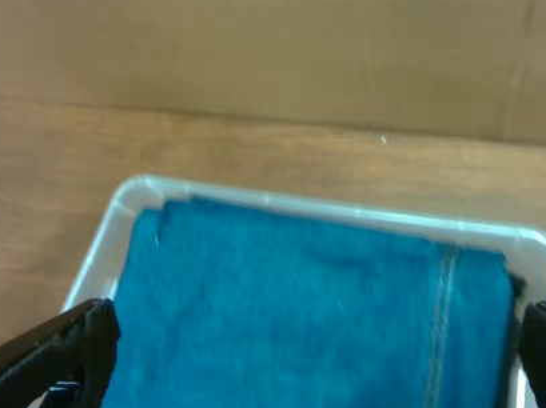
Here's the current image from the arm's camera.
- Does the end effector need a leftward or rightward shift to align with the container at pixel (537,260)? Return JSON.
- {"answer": "right"}
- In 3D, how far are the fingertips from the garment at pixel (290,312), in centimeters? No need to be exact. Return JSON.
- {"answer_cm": 25}
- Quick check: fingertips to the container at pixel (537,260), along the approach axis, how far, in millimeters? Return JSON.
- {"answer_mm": 184}
